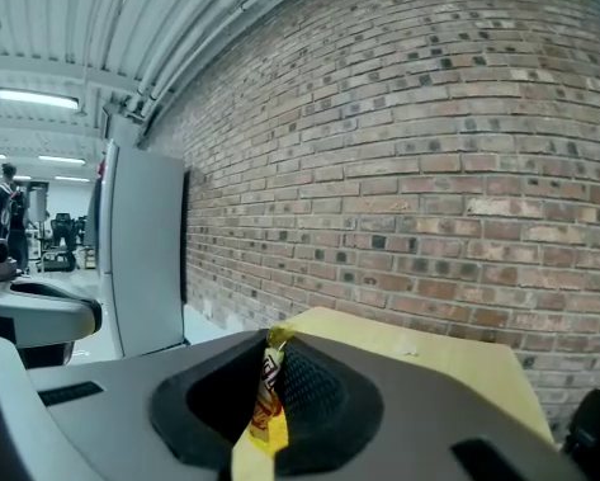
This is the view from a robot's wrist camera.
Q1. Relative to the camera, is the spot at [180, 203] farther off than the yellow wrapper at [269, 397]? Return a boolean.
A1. true

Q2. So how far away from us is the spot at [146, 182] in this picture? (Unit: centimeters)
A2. 101.3 cm

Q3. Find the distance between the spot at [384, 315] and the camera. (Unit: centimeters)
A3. 58.2 cm

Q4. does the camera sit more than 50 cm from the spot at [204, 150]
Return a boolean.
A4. true

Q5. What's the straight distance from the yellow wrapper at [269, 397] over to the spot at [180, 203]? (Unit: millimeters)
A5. 1507 mm

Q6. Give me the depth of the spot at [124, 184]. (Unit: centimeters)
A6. 89.1 cm

